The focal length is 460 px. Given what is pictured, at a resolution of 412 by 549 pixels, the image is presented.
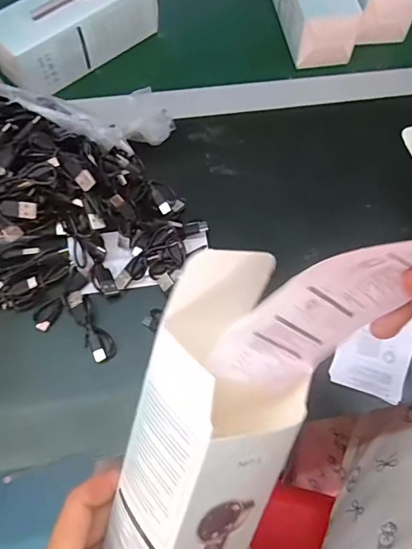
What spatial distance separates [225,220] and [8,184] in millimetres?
182

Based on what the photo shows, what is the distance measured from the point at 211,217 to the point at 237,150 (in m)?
0.072

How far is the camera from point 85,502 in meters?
0.262

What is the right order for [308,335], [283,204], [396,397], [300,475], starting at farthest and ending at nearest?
[300,475], [283,204], [396,397], [308,335]

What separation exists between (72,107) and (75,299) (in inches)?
6.62

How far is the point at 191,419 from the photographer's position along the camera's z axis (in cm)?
21.0

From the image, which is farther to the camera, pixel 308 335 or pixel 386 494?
pixel 386 494

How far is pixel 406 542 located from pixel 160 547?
333 mm

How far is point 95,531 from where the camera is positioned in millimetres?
275

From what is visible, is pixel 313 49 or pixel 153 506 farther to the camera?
pixel 313 49

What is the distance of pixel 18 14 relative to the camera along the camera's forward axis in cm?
44.5

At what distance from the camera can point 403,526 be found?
0.451 meters

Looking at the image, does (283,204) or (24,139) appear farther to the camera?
(283,204)

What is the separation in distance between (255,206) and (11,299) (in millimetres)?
225

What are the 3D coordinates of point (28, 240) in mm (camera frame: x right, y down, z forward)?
(-148, -28, 397)

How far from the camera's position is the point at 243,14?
2.047 ft

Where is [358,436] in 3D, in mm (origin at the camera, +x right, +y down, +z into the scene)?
(180, 192, 534)

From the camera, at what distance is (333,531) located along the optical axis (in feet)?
1.644

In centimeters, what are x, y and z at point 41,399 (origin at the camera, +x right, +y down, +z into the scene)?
(-12.8, 9.8, 36.5)

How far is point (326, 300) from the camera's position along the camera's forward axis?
0.654ft

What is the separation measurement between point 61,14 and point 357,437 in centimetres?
54.9

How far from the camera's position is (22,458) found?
1.104 feet

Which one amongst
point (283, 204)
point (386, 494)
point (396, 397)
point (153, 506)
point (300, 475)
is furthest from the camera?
point (300, 475)
